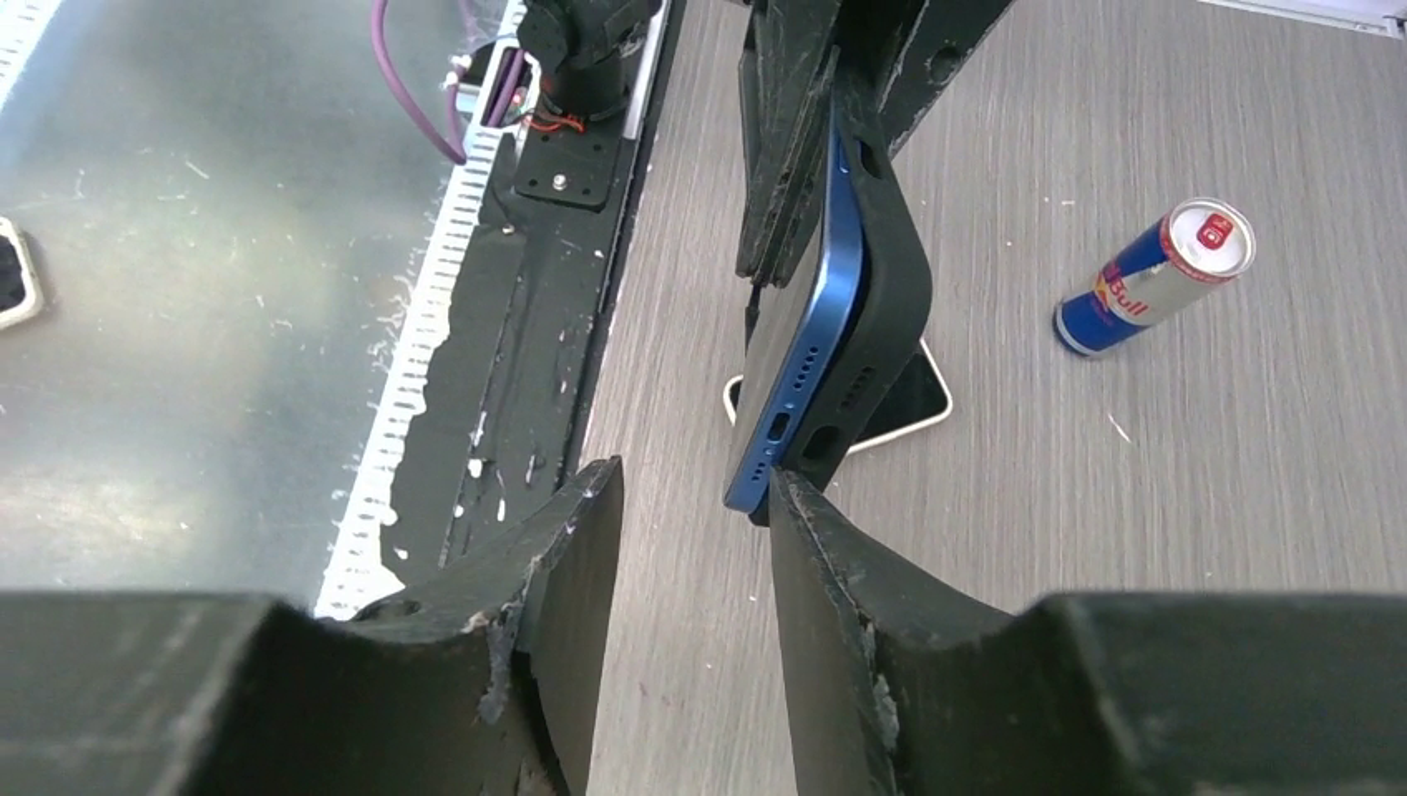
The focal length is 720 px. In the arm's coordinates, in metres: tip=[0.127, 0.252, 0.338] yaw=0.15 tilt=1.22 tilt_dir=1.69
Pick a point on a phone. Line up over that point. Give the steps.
Phone: pixel (803, 319)
Where the gripper would land: (654, 594)
Gap right in the image: about 0.016 m
Gap up in the image: about 0.022 m
Image right, in the arm's axes = (cos(yaw), sin(yaw)) = (cos(0.15), sin(0.15)) = (0.989, 0.149)
Image up, in the arm's axes = (-sin(yaw), cos(yaw)) = (-0.149, 0.989)
Move = gap right * image right + gap up * image up = 0.016 * (0.989, 0.149) + 0.022 * (-0.149, 0.989) = (0.013, 0.024) m
Target = tip + move = (0.127, 0.252) + (0.013, 0.024) = (0.140, 0.276) m
Distance to move = sqrt(0.013^2 + 0.024^2) = 0.027 m
Already lined up (within 0.02 m)? 0.027 >= 0.02, so no
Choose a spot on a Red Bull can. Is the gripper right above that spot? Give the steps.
Red Bull can: pixel (1193, 249)
Where the gripper would land: (654, 594)
Gap right in the image: about 0.299 m
Gap up in the image: about 0.185 m
Image right, in the arm's axes = (cos(yaw), sin(yaw)) = (cos(0.15), sin(0.15)) = (0.989, 0.149)
Image up, in the arm's axes = (-sin(yaw), cos(yaw)) = (-0.149, 0.989)
Move = gap right * image right + gap up * image up = 0.299 * (0.989, 0.149) + 0.185 * (-0.149, 0.989) = (0.268, 0.228) m
Target = tip + move = (0.127, 0.252) + (0.268, 0.228) = (0.395, 0.480) m
Distance to move = sqrt(0.268^2 + 0.228^2) = 0.352 m
Lined up (within 0.02 m)? 0.352 >= 0.02, so no
